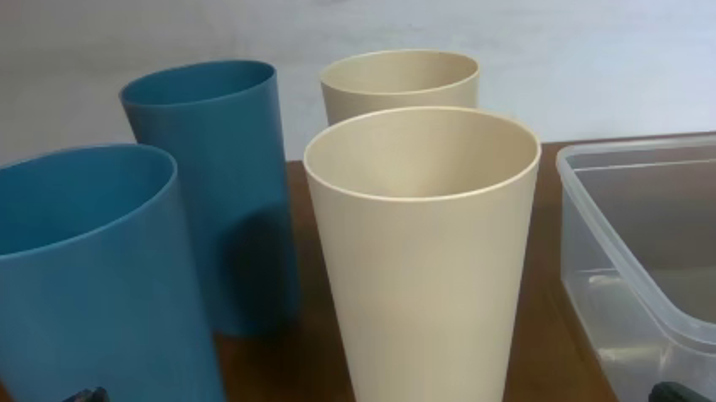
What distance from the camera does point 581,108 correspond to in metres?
0.606

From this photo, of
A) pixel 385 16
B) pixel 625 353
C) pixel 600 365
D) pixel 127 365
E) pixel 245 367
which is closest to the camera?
pixel 127 365

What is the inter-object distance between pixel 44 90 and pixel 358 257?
1.834 ft

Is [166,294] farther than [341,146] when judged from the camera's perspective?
No

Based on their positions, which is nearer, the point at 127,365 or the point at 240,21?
the point at 127,365

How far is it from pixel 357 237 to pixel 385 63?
18.8 cm

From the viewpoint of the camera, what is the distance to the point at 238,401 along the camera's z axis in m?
0.325

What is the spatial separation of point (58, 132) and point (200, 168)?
16.64 inches

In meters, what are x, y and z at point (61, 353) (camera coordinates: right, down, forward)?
(-0.099, 0.051, 0.186)

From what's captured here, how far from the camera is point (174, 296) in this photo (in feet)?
0.671

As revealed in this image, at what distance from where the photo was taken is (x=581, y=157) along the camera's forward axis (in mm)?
351

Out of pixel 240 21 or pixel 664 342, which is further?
pixel 240 21

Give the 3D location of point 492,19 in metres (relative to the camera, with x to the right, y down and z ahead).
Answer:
(0.139, -0.186, 0.564)

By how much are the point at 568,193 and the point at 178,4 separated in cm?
43.5

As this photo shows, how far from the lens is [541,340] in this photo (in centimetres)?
34.0

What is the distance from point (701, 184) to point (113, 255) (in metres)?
0.360

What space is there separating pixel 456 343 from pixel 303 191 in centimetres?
36.6

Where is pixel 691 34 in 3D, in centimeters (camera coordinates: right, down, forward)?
(35.2, -17.6, 56.3)

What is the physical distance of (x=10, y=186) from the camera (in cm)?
23.1

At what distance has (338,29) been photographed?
0.575 meters

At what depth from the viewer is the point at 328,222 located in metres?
0.198

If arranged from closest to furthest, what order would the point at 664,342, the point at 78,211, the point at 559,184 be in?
the point at 664,342 < the point at 78,211 < the point at 559,184

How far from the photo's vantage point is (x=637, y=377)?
263 millimetres
